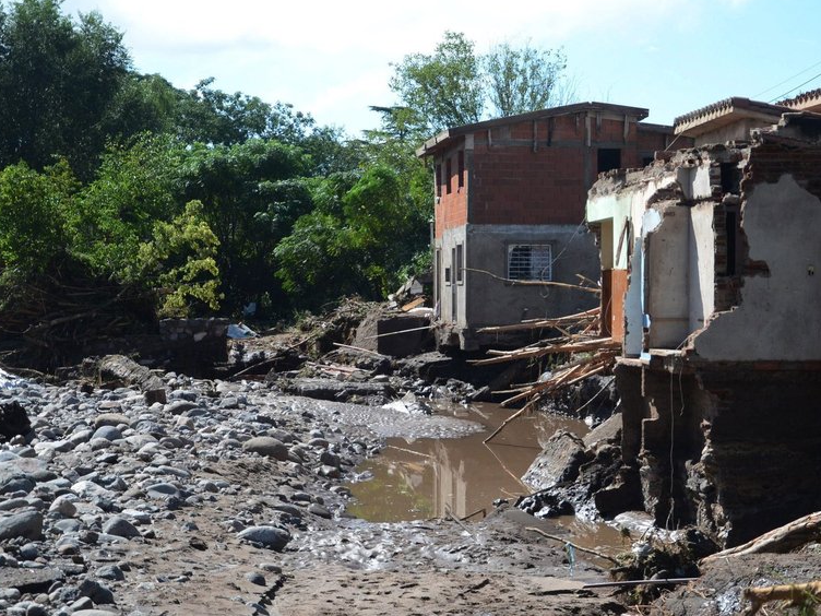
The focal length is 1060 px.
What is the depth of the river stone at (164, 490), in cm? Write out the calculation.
Opposite edges: (145, 489), (179, 489)
Physical size ≈ 35.6 cm
Size in the image = 179 − 145 = 34 px
Depth = focal length × physical size ÷ size in the image = 1060 × 35.6 ÷ 34 = 1109.9 cm
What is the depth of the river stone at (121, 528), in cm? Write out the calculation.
Opposite edges: (102, 527), (141, 535)
Physical size ≈ 34.3 cm
Size in the image = √((141 − 102)² + (535 − 527)²) = 40 px
Depth = focal length × physical size ÷ size in the image = 1060 × 34.3 ÷ 40 = 909.0 cm
